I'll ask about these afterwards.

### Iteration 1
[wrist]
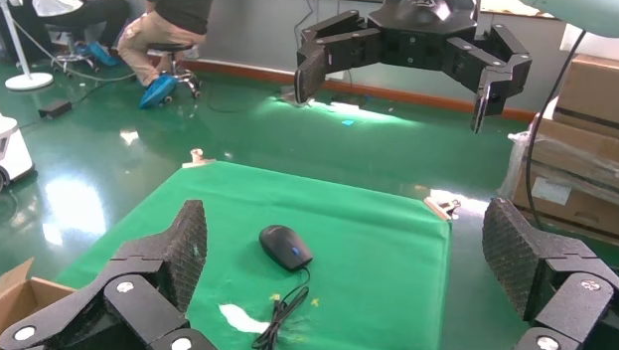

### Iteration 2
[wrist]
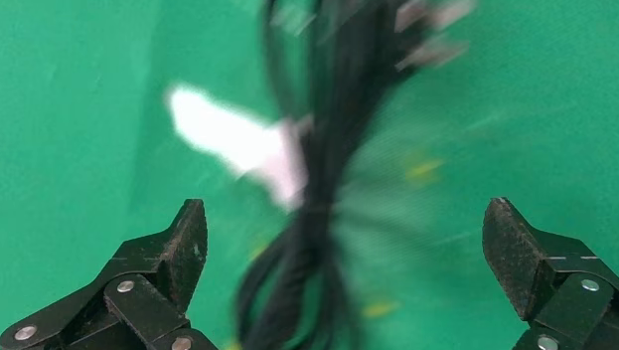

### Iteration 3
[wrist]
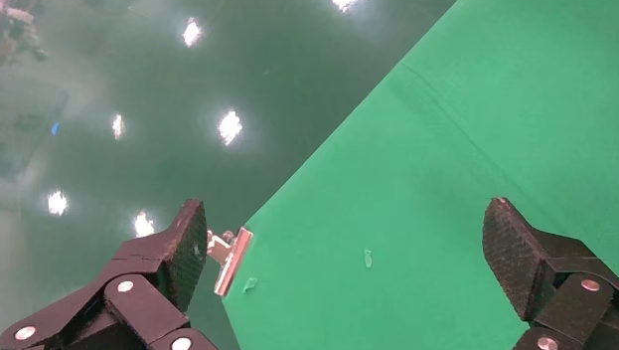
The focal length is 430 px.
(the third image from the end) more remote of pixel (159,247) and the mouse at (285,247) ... the mouse at (285,247)
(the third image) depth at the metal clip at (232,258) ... 18 in
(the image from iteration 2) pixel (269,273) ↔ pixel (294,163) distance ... 2 in
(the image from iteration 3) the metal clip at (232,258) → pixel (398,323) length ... 8 in
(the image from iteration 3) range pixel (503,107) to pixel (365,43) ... 6 in
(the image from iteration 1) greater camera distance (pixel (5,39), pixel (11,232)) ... pixel (5,39)
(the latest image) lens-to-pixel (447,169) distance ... 13 in
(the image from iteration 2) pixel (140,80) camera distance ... 9 in
